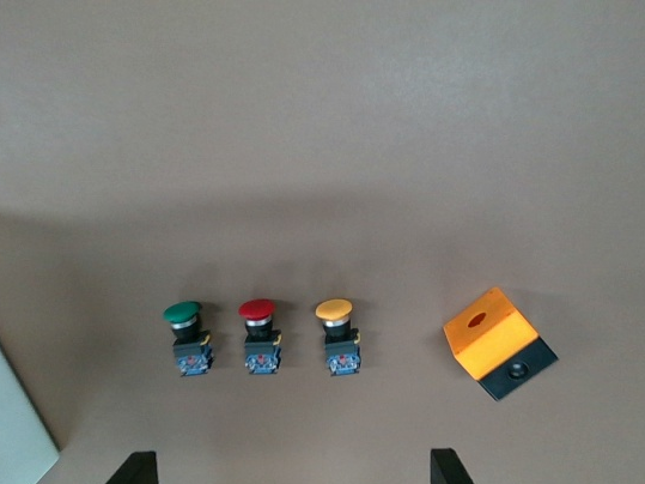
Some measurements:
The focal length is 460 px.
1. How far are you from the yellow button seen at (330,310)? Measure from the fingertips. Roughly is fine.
32 centimetres
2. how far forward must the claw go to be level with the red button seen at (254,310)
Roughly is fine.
33 centimetres
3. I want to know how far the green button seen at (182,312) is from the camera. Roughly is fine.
50 centimetres
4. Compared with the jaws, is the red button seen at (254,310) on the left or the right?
left
